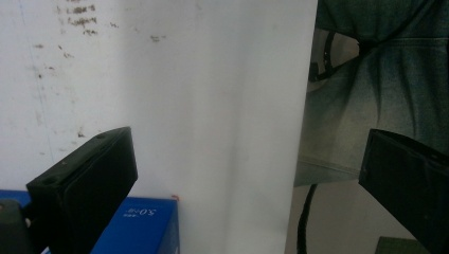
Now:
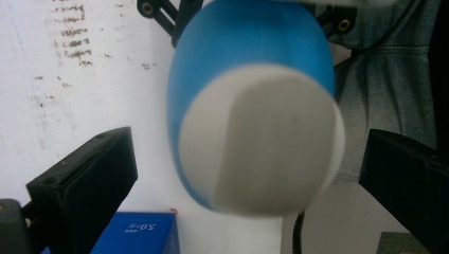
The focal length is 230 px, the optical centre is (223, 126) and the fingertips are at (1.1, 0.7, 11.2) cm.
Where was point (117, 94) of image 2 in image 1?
[121, 68]
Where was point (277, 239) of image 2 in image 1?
[283, 236]
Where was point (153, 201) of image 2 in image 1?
[153, 186]
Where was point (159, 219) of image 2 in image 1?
[159, 205]
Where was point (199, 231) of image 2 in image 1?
[201, 220]
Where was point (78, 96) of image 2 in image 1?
[80, 69]
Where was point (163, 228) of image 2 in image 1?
[164, 214]
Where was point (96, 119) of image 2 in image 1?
[98, 94]
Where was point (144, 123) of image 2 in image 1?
[148, 101]
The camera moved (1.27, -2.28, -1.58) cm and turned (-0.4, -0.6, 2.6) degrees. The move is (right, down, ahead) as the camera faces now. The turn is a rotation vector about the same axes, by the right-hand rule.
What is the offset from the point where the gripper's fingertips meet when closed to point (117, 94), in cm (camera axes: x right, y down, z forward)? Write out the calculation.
Same point in image 1: (121, 68)
Lens distortion: small
Without the rotation = (121, 68) rotated by (0.4, 0.6, -2.6) degrees = (121, 71)
Disparity in y = 71 - 94 = -23 px
Pixels from centre = 71 - 126 = -55 px
Depth = (focal length * move down - pixels from centre * move ahead) / disparity = (230 * (-2.28) - (-55) * (-1.58)) / (-23) = (-524.4 - 86.9) / (-23) = -611.3 / (-23) = 26.6 cm
Right of the camera = (x - centre x) * depth / focal length = (117 - 223) * 26.6 / 230 = -12.3 cm
Down from the camera = (y - centre y) * depth / focal length = (94 - 126) * 26.6 / 230 = -3.7 cm
Offset = (right, down, depth) - fingertips = (-12.3, -3.7, 26.6) - (1.1, 0.7, 11.2) = (-13.4, -4.4, 15.4) cm
If I closed now, would that point be between the fingertips? no
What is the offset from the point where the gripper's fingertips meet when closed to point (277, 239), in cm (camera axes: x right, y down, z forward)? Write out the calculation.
Same point in image 1: (283, 236)
Lens distortion: small
Without the rotation = (283, 236) rotated by (0.4, 0.6, -2.6) degrees = (290, 231)
Disparity in x = 290 - 277 = 13 px
Pixels from centre = 290 - 223 = 67 px
Depth = (focal length * move right - pixels from centre * move ahead) / disparity = (230 * 1.27 - 67 * (-1.58)) / 13 = (292.1 - (-105.86)) / 13 = 397.96 / 13 = 30.6 cm
Right of the camera: about 7.3 cm
Down from the camera: about 15.2 cm
Offset = (right, down, depth) - fingertips = (7.3, 15.2, 30.6) - (1.1, 0.7, 11.2) = (6.2, 14.5, 19.4) cm
If I closed now, would that point be between the fingertips? no
